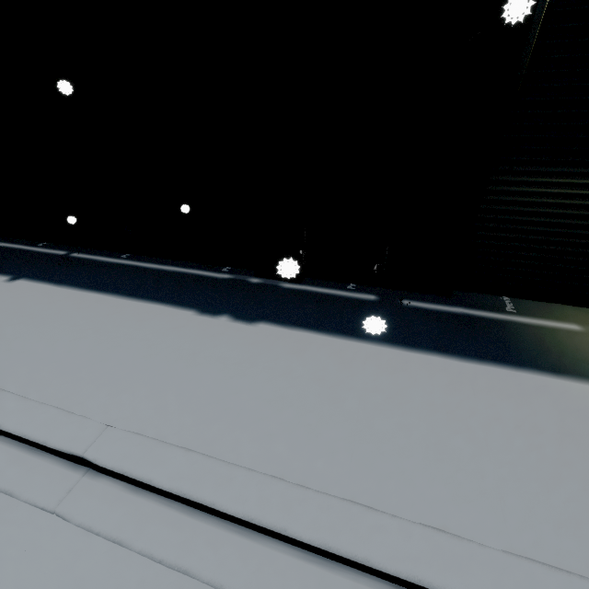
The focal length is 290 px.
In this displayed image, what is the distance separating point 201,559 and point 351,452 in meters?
1.50

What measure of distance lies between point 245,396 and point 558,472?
3.08 meters

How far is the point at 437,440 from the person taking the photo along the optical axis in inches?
116

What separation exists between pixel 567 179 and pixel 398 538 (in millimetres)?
4815

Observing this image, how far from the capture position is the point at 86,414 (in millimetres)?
3248

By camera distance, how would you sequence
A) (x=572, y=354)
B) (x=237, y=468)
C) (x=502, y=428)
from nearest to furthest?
(x=237, y=468) → (x=502, y=428) → (x=572, y=354)

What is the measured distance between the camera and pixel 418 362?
3.83 meters

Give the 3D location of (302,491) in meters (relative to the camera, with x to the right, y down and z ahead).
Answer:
(0.07, 1.70, 2.54)

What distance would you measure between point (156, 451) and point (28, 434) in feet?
4.69

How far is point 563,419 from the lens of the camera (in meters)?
3.11

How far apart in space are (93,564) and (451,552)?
282 cm

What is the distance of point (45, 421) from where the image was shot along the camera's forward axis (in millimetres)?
3166

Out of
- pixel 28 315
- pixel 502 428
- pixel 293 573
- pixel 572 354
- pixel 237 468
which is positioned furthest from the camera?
pixel 28 315

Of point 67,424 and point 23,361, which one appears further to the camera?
point 23,361

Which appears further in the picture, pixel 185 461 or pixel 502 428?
pixel 502 428

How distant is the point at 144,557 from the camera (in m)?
2.42

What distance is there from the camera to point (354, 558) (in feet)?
7.18

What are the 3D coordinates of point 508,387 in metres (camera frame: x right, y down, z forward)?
(2.51, 1.10, 3.46)

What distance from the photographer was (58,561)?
2410mm

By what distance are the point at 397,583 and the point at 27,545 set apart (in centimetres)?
306

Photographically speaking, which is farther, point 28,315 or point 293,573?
point 28,315

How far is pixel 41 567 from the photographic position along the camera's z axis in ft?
7.80

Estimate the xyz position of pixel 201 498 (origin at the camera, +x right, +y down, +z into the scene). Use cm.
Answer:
(-80, 175, 252)
